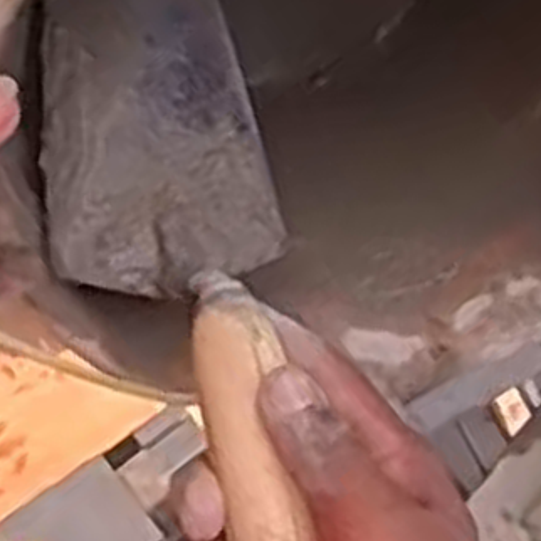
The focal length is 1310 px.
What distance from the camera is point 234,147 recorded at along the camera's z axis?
20.31 inches

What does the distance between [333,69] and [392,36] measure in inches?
1.35

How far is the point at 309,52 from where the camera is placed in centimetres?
65.7

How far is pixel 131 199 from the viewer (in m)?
0.491

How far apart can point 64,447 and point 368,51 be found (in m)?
0.768

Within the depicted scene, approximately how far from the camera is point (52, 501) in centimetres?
132.3

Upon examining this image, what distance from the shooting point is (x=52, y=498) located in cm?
132.1

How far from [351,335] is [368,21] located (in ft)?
0.578

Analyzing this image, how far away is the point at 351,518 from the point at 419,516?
0.069 feet

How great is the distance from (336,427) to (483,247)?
18.9cm

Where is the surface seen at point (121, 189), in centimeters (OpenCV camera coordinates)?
(-5.5, -3.0, 49.1)

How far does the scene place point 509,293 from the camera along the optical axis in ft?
1.832

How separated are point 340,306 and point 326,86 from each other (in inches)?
5.47

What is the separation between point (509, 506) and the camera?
1.251 meters

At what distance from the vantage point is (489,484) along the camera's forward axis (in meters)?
1.277

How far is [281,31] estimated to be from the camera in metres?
0.653

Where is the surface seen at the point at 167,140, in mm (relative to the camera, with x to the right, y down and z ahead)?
(-40, -50, 504)

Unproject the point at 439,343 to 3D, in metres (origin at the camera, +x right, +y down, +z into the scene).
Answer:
(0.072, 0.031, 0.558)
